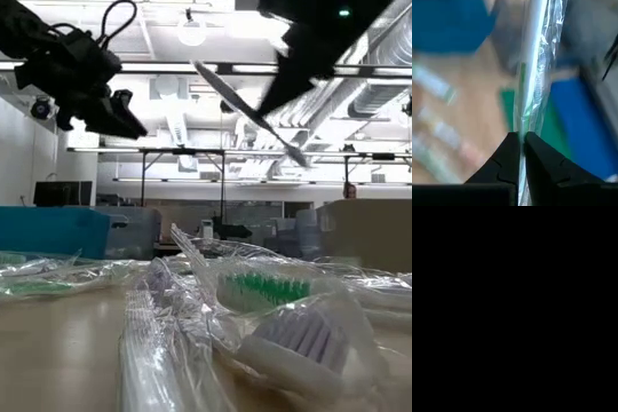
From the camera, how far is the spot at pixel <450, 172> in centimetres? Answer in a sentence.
The spot at pixel <450, 172> has a depth from the camera of 25.3 cm.

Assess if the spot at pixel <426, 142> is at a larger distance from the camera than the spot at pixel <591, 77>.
No.

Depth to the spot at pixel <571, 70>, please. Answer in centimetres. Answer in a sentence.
Looking through the camera, the spot at pixel <571, 70> is about 43.8 cm away.

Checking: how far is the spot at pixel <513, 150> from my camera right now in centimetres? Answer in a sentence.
The camera sees the spot at pixel <513, 150> at a depth of 8.1 cm.

